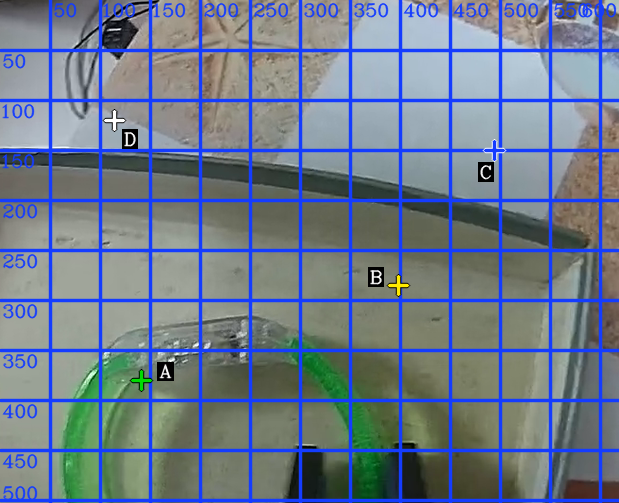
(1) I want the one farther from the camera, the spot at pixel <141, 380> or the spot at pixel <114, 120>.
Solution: the spot at pixel <114, 120>
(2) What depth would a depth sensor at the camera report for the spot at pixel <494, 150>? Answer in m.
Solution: 0.137 metres
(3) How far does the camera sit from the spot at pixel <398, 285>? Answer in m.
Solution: 0.133 metres
